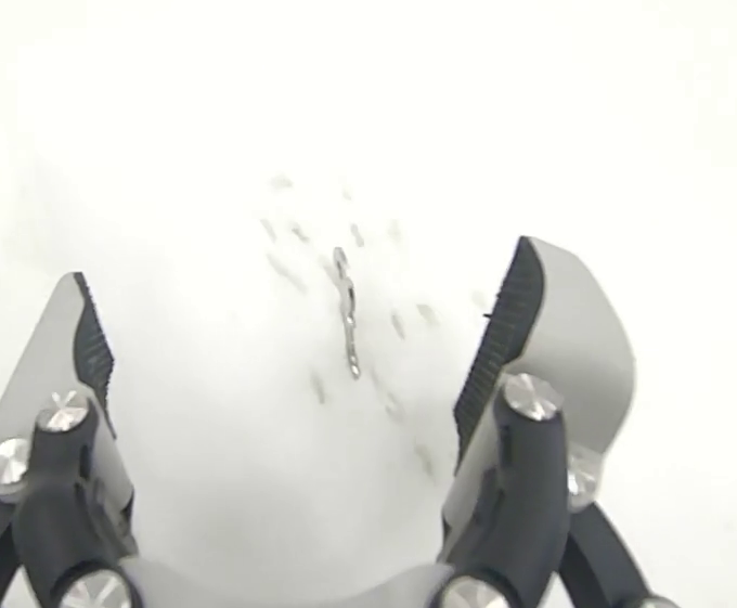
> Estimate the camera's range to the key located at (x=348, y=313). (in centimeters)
15.3cm
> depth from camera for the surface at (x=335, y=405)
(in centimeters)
14.4cm
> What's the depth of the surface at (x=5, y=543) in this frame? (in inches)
2.9in
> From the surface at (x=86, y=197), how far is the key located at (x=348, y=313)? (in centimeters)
9.4cm
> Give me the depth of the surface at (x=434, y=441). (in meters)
0.145m
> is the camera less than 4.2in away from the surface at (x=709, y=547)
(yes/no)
No
